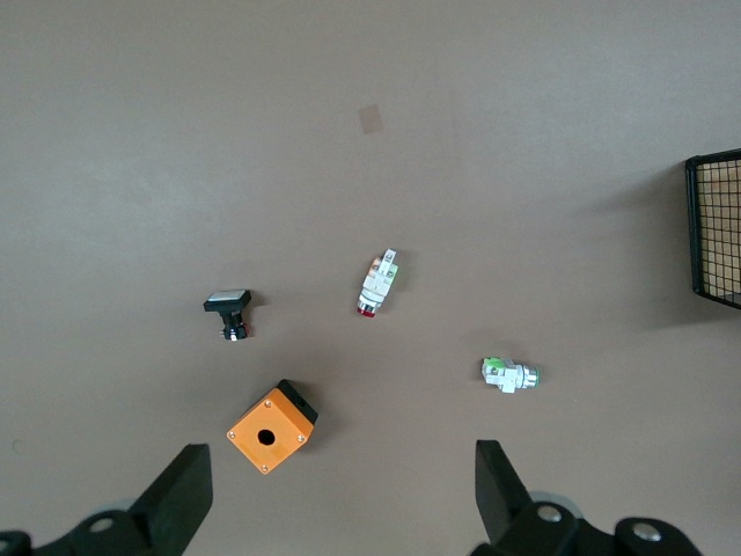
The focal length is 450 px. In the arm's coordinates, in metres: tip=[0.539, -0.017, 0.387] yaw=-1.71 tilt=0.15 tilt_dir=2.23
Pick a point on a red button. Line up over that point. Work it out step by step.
Red button: pixel (375, 283)
Spot straight below the gripper: (400, 269)
Error right in the picture ≈ -0.027 m
Error up in the picture ≈ -0.009 m
Picture right, in the arm's axes = (cos(yaw), sin(yaw)) = (cos(-1.71), sin(-1.71)) = (-0.139, -0.990)
Picture up, in the arm's axes = (-sin(yaw), cos(yaw)) = (0.990, -0.139)
Move = error right * picture right + error up * picture up = -0.027 * (-0.139, -0.990) + (-0.009) * (0.990, -0.139) = (-0.005, 0.028) m
Goal = tip + move = (0.539, -0.017) + (-0.005, 0.028) = (0.534, 0.011) m
Distance to move = sqrt((-0.005)^2 + 0.028^2) = 0.028 m
Lined up to begin with (within 0.02 m)? 0.028 >= 0.02, so no
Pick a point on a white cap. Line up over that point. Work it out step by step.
White cap: pixel (230, 314)
Spot straight below the gripper: (400, 269)
Error right in the picture ≈ -0.212 m
Error up in the picture ≈ -0.052 m
Picture right, in the arm's axes = (cos(yaw), sin(yaw)) = (cos(-1.71), sin(-1.71)) = (-0.139, -0.990)
Picture up, in the arm's axes = (-sin(yaw), cos(yaw)) = (0.990, -0.139)
Move = error right * picture right + error up * picture up = -0.212 * (-0.139, -0.990) + (-0.052) * (0.990, -0.139) = (-0.022, 0.217) m
Goal = tip + move = (0.539, -0.017) + (-0.022, 0.217) = (0.517, 0.200) m
Distance to move = sqrt((-0.022)^2 + 0.217^2) = 0.218 m
Lined up to begin with (within 0.02 m)? 0.218 >= 0.02, so no
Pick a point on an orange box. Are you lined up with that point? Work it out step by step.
Orange box: pixel (270, 424)
Spot straight below the gripper: (400, 269)
Error right in the picture ≈ -0.156 m
Error up in the picture ≈ -0.178 m
Picture right, in the arm's axes = (cos(yaw), sin(yaw)) = (cos(-1.71), sin(-1.71)) = (-0.139, -0.990)
Picture up, in the arm's axes = (-sin(yaw), cos(yaw)) = (0.990, -0.139)
Move = error right * picture right + error up * picture up = -0.156 * (-0.139, -0.990) + (-0.178) * (0.990, -0.139) = (-0.155, 0.179) m
Goal = tip + move = (0.539, -0.017) + (-0.155, 0.179) = (0.384, 0.162) m
Distance to move = sqrt((-0.155)^2 + 0.179^2) = 0.237 m
Lined up (within 0.02 m)? 0.237 >= 0.02, so no
